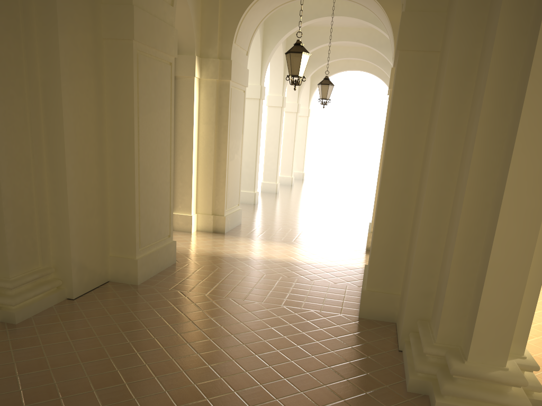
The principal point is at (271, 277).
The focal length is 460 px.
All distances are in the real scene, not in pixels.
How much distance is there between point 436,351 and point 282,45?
16.5 metres

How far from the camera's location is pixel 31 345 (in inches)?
205

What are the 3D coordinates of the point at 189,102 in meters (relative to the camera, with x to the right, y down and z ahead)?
(-1.85, -3.98, 10.58)

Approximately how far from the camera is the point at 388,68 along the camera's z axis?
70.3ft

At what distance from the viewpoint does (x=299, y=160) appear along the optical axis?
27.2 metres

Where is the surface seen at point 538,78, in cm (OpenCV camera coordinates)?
(215, -160, 373)

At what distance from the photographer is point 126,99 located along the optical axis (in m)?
6.67

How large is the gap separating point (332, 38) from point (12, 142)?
15743 millimetres

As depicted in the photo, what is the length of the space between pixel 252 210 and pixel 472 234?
37.3ft

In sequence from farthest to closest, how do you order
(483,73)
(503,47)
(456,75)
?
(456,75)
(483,73)
(503,47)

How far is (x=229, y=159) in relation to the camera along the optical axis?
11407mm

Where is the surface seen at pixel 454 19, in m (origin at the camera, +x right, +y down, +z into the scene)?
(1.87, -2.63, 4.73)

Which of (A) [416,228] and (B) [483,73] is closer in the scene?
(B) [483,73]

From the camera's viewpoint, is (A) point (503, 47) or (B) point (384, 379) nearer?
(A) point (503, 47)

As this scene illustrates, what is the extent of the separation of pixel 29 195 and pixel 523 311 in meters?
5.94

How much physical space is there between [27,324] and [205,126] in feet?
22.4

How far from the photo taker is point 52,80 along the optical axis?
579 cm

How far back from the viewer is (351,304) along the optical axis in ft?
23.9

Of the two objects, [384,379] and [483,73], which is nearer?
[483,73]

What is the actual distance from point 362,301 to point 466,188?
2.64 meters

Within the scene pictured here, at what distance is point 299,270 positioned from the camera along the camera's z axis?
8.92 m

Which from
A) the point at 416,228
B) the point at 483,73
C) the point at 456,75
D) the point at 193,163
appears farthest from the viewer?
the point at 193,163

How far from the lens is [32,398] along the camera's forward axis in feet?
13.9
